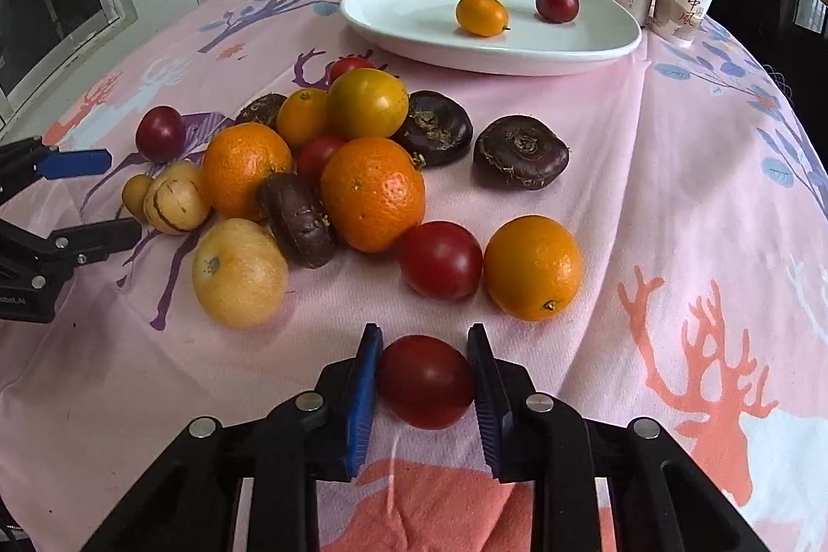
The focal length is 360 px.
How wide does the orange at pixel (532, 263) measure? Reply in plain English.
Measured across, the orange at pixel (532, 263) comes to 4 centimeters.
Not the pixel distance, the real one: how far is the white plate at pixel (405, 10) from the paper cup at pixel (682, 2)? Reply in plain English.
The vector from the white plate at pixel (405, 10) to the paper cup at pixel (682, 2) has a length of 29 centimeters.
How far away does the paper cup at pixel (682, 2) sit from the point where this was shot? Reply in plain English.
The depth of the paper cup at pixel (682, 2) is 24 centimeters.
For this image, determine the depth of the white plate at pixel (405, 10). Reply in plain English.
Seen from the camera, the white plate at pixel (405, 10) lies at a depth of 29 centimeters.
